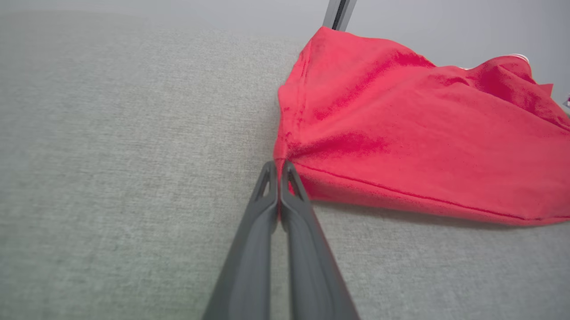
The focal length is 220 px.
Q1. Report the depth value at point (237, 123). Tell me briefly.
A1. Approximately 16.7 centimeters.

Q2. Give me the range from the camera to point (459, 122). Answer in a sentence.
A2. That's 20.3 centimeters.

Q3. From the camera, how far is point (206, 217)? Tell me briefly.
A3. Around 11.7 centimeters.

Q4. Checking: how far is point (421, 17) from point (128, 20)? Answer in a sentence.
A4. It comes to 71.2 centimeters.

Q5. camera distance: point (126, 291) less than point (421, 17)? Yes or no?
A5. Yes.

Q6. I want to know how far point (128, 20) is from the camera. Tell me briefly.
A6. 27.7 centimeters.

